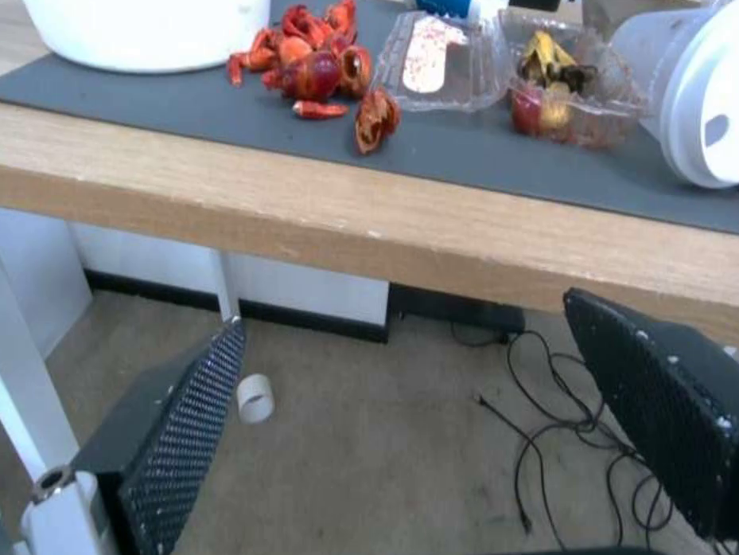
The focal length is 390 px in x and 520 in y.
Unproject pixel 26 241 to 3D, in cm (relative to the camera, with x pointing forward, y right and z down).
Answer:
(91.3, -81.4, -6.4)

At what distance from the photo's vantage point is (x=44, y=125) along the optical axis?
228 mm

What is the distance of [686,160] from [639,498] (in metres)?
0.910

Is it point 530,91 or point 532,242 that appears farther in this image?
point 530,91

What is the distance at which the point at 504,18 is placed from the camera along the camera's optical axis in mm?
399

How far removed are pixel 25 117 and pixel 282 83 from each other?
15.4 cm

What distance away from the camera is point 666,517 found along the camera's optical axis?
863mm

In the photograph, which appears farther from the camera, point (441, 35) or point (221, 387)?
point (441, 35)

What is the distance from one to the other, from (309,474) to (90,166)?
756 millimetres

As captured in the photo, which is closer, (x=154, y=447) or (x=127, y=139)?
(x=154, y=447)

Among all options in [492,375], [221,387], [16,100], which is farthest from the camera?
[492,375]

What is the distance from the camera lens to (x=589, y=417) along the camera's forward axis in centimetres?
102.3

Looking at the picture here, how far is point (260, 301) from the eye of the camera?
1108 mm

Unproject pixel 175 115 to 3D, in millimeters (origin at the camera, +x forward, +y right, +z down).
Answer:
(247, -124, -78)

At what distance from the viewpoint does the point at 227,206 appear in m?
0.191

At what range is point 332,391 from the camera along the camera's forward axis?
0.998m

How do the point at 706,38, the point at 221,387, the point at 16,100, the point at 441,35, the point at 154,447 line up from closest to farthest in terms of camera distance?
1. the point at 154,447
2. the point at 221,387
3. the point at 706,38
4. the point at 16,100
5. the point at 441,35

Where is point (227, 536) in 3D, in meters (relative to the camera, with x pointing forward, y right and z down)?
(0.763, -0.281, 0.387)

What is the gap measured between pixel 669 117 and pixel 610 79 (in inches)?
2.85

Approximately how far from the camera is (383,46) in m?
0.388

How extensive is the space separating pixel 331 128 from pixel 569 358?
1.126 metres

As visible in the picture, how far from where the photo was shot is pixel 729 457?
6.5 cm

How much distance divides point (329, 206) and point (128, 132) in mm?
133
